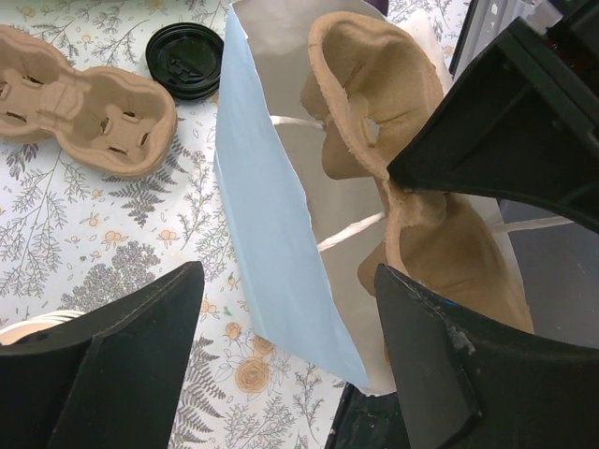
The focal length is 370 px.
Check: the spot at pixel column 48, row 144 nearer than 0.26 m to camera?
Nope
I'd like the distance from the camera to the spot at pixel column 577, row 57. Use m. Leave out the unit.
0.120
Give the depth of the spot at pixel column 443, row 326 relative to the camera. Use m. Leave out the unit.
0.084
